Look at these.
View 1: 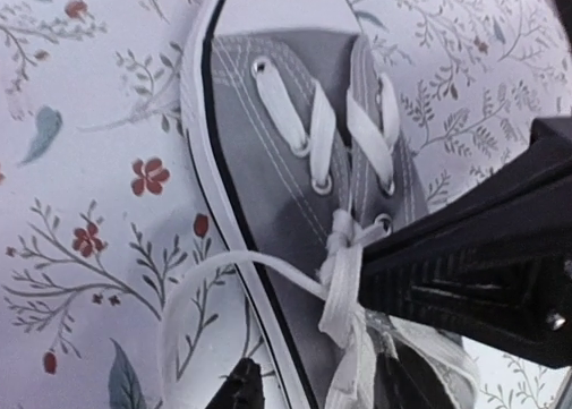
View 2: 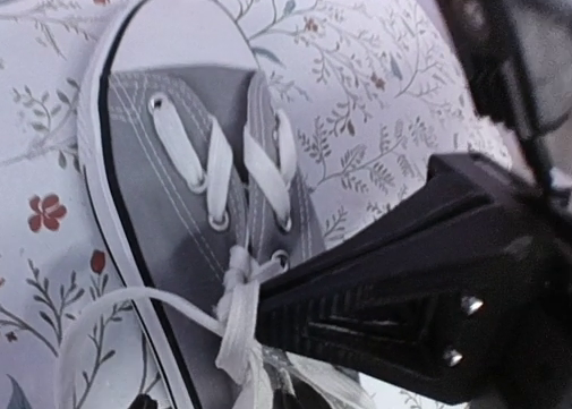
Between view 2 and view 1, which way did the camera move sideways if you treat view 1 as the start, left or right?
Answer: right
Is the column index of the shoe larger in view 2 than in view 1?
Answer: no
